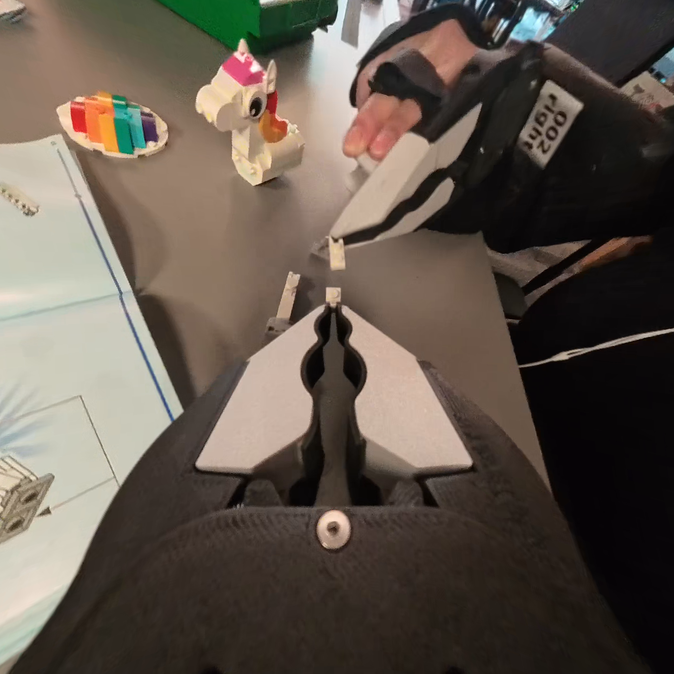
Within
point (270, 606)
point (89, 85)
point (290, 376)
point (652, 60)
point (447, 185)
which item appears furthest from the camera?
point (652, 60)

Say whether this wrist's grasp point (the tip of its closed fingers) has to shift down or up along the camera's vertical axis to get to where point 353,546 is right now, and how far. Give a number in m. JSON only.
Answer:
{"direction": "down", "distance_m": 0.051}

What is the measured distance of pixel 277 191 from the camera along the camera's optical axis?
0.781ft

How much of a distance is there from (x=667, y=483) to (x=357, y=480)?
18.8cm

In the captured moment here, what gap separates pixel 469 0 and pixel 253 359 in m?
4.717

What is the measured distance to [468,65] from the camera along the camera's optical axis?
140mm

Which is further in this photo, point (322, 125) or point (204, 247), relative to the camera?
point (322, 125)

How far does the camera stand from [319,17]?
1.205 ft

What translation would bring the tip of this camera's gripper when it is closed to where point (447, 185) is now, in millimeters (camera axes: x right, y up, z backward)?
(73, 85, -35)

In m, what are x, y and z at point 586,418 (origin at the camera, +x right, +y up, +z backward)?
(0.187, -0.061, -0.212)

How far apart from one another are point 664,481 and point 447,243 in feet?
0.768

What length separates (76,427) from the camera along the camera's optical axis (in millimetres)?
112

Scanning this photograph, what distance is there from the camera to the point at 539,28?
3.600 metres

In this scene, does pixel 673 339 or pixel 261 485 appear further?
pixel 673 339

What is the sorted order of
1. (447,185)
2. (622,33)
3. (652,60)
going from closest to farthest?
(447,185) < (652,60) < (622,33)

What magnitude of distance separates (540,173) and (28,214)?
11.99 inches

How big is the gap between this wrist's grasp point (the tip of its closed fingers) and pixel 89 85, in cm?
27.0

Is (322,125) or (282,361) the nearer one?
(282,361)

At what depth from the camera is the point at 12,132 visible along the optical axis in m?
0.178

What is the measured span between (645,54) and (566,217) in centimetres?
55.5

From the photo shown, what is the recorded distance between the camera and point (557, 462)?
21.7cm

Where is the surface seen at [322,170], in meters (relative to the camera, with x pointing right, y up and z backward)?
(-0.014, 0.160, -0.273)

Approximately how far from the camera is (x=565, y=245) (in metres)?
2.045

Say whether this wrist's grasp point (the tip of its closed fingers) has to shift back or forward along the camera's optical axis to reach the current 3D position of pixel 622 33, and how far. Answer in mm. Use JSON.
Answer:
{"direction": "forward", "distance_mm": 409}

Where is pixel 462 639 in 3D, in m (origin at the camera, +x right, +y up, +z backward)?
(0.017, -0.042, -0.039)

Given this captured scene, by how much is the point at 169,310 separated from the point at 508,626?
180 millimetres

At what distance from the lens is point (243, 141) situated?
0.648ft
